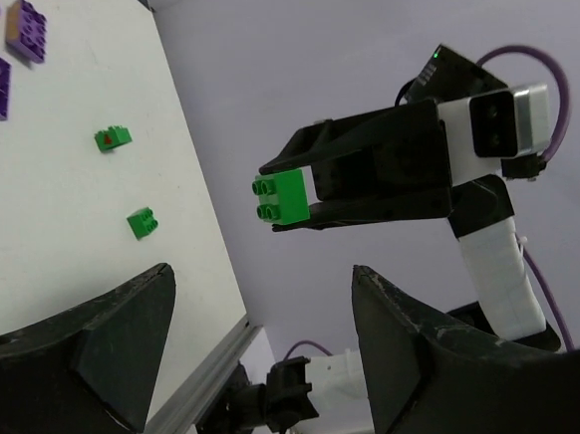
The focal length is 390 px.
Q: To guide a person at the camera from the green lego at column 279, row 190 to the green brick at column 114, row 137, do I say go left or right?
A: left
Q: Always grabbing the leftmost remaining item in view, which of the green lego at column 279, row 190 or the green brick at column 114, row 137 gets picked second?
A: the green lego
